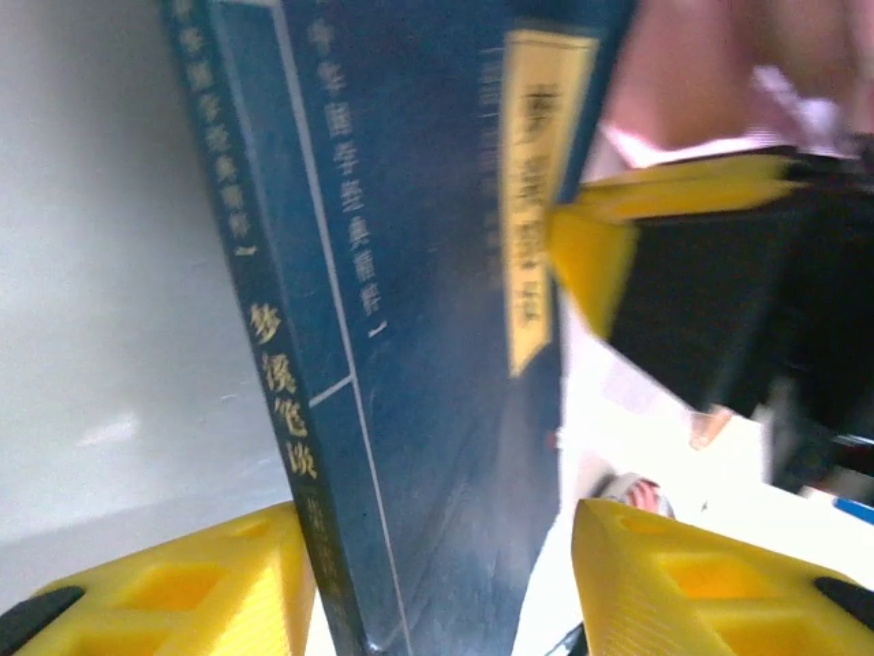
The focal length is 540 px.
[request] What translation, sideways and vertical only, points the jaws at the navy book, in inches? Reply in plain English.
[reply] Lining up the fingers on the navy book means moving them 0.4 inches left and 2.4 inches up.
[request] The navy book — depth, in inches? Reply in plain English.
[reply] From the lens, the navy book is about 3.5 inches away.
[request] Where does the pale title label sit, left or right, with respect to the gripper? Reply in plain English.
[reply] In the photo, the pale title label is found to the right of the gripper.
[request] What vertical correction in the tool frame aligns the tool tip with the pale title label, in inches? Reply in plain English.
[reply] For the arm to point straight at the pale title label, its up/down shift in the gripper's own frame is 2.8 inches up.
